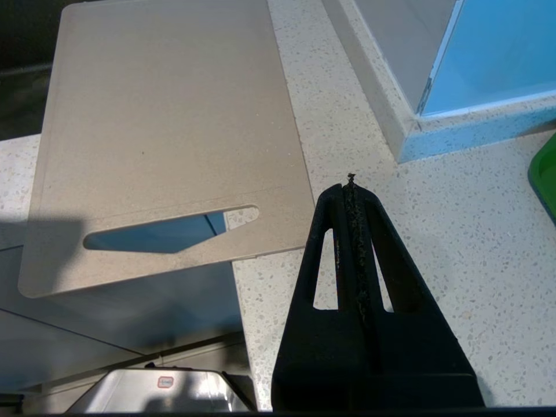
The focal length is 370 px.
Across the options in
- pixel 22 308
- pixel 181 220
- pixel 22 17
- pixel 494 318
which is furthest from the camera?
pixel 22 17

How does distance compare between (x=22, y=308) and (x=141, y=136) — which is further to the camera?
(x=22, y=308)

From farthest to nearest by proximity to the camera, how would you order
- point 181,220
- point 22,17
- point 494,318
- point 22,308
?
point 22,17
point 22,308
point 181,220
point 494,318

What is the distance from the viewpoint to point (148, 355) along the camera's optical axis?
109.7 centimetres

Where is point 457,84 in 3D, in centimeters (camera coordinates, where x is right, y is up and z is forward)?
(14.6, 10.1, 29.1)

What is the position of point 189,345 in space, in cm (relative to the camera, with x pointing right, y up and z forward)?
(-26.2, -40.7, 113.0)

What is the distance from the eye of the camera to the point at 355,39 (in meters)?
0.385

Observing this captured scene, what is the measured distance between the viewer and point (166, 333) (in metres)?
0.913

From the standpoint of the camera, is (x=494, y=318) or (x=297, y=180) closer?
(x=494, y=318)

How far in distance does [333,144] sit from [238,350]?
0.925 m

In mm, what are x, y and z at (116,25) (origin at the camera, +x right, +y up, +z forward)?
(-195, 222, 470)

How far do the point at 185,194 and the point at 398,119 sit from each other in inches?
8.06

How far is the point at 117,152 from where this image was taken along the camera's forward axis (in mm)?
378

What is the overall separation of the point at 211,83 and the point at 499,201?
1.042 ft

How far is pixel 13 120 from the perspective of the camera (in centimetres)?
71.0

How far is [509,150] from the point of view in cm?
34.8

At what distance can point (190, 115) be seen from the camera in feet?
1.293

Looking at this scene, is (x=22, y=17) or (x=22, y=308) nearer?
(x=22, y=308)

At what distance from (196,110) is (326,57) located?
0.160 meters

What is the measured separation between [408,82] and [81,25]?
40.2 cm

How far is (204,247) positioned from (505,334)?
0.828 feet

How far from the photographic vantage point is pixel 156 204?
34.6 cm

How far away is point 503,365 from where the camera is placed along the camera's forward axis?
0.862 ft
